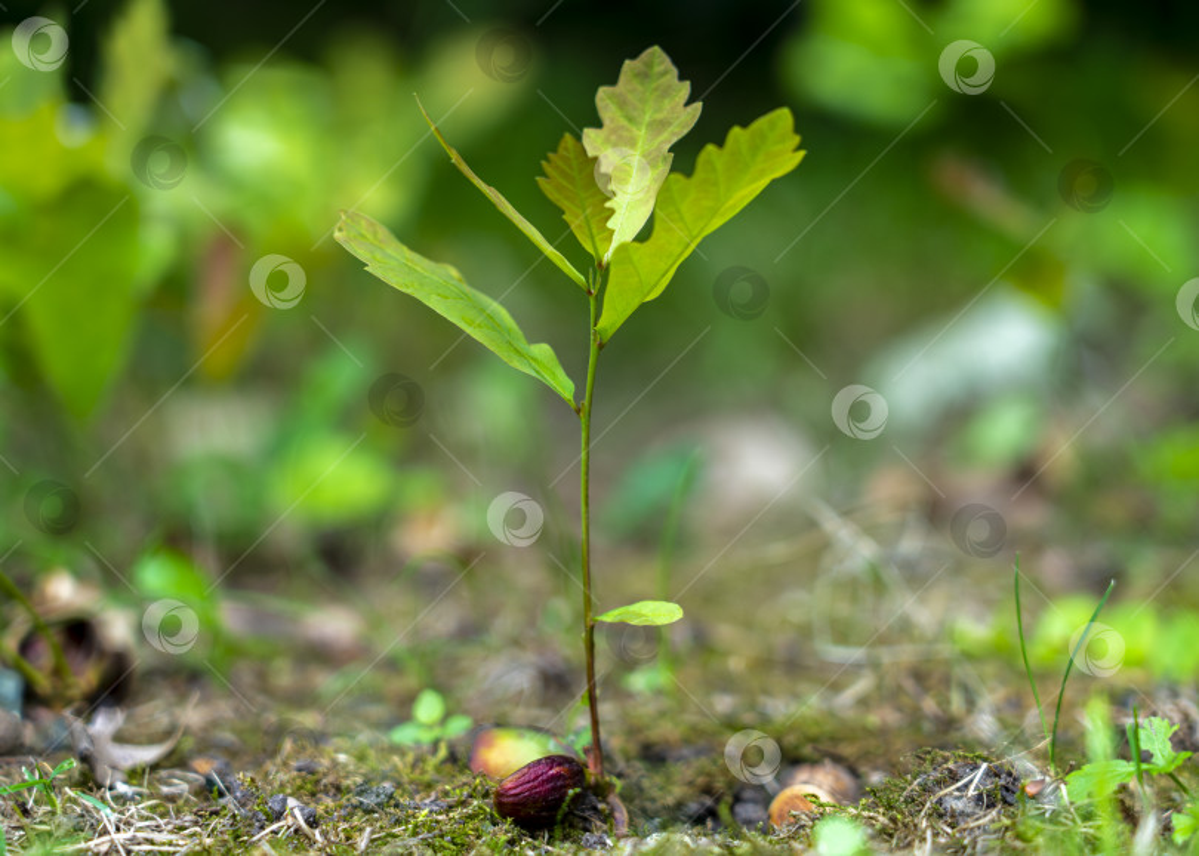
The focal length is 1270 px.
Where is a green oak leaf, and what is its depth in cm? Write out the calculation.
Pixel: (452, 298)
Endpoints: (342, 221), (573, 387)
Apparent size = √((573 − 342)² + (387 − 221)²) = 284 px
Physical size ≈ 6.4 cm
Depth = focal length × physical size / apparent size = 1270 × 6.4 / 284 = 28.6 cm
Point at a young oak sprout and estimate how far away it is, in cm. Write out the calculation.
Pixel: (619, 259)
Endpoints: (595, 781), (660, 52)
Apparent size = √((660 − 595)² + (781 − 52)²) = 732 px
Physical size ≈ 16.2 cm
Depth = focal length × physical size / apparent size = 1270 × 16.2 / 732 = 28.1 cm
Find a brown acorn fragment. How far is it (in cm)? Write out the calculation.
Pixel: (539, 791)
Endpoints: (499, 815), (582, 766)
Apparent size = √((582 − 499)² + (815 − 766)²) = 96 px
Physical size ≈ 2.2 cm
Depth = focal length × physical size / apparent size = 1270 × 2.2 / 96 = 29.1 cm
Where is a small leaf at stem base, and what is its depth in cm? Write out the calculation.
Pixel: (644, 613)
Endpoints: (595, 616), (681, 610)
Apparent size = √((681 − 595)² + (616 − 610)²) = 86 px
Physical size ≈ 1.9 cm
Depth = focal length × physical size / apparent size = 1270 × 1.9 / 86 = 28.1 cm
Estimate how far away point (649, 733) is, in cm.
35.6
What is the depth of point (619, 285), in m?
0.286
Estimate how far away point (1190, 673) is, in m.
0.363
